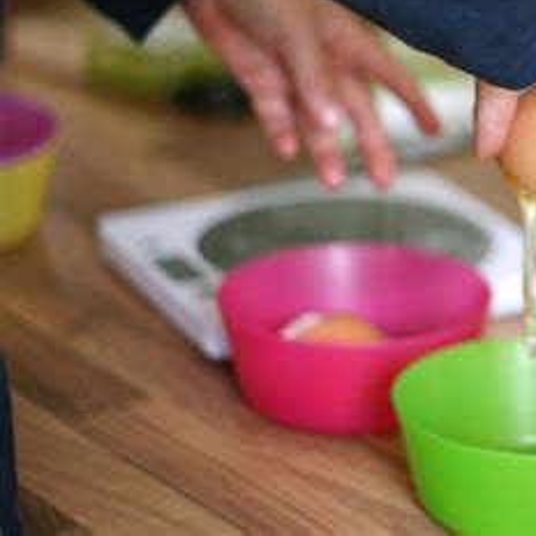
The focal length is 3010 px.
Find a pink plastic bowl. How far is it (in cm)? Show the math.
Pixel: (343, 368)
Endpoints: (234, 359), (486, 287)
Size in the image = √((486 − 234)² + (359 − 287)²) = 262 px
Real size ≈ 12.2 cm
Depth = focal length × real size ÷ size in the image = 3010 × 12.2 ÷ 262 = 140.2 cm
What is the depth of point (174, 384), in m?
1.391
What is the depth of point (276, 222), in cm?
155.1
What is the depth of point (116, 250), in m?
1.509
